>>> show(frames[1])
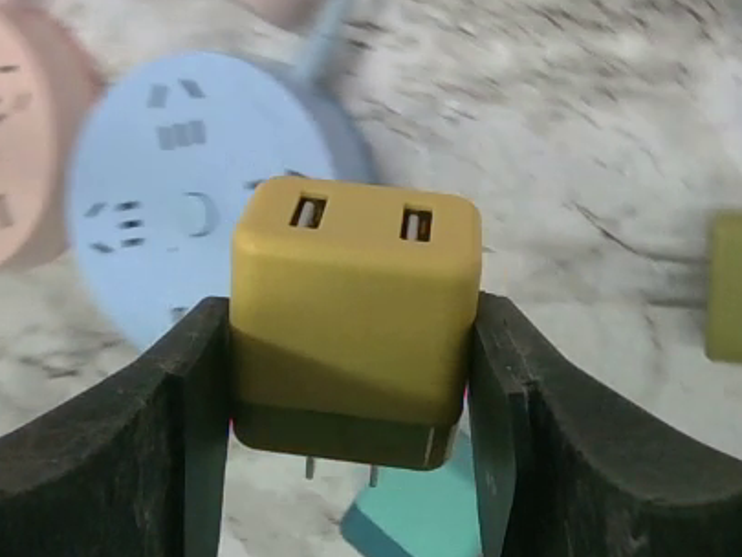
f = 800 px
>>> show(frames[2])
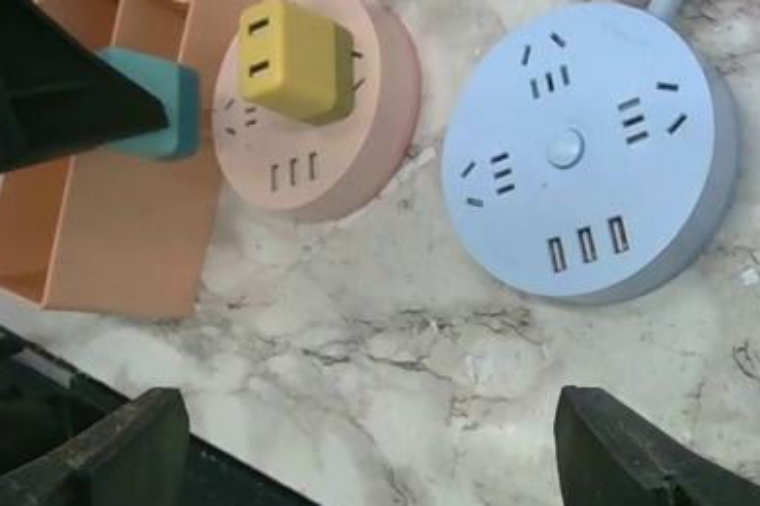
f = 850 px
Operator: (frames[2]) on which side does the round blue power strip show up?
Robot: right
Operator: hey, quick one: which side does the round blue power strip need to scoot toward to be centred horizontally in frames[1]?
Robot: right
